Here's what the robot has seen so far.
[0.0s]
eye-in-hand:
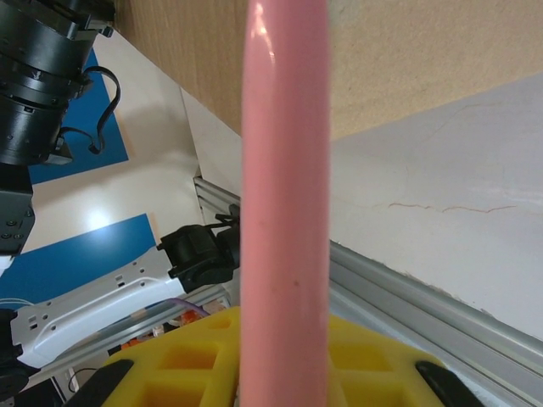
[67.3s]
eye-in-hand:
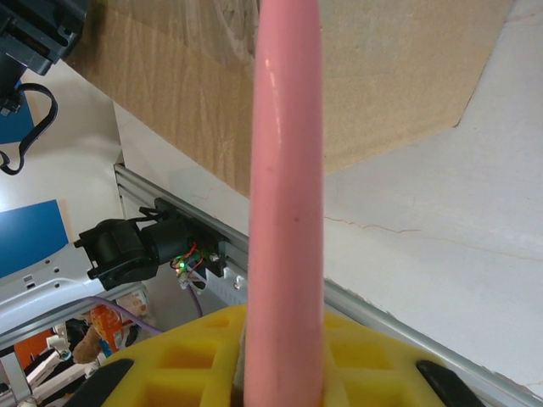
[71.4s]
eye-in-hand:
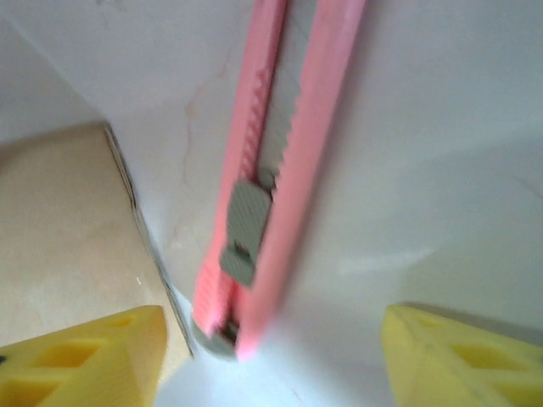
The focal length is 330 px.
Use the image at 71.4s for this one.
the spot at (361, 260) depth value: 9.6 cm
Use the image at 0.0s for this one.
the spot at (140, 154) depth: 71.2 cm
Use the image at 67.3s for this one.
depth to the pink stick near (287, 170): 5.6 cm
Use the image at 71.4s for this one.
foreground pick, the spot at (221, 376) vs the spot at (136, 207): the spot at (136, 207)
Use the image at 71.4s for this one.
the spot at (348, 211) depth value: 9.2 cm
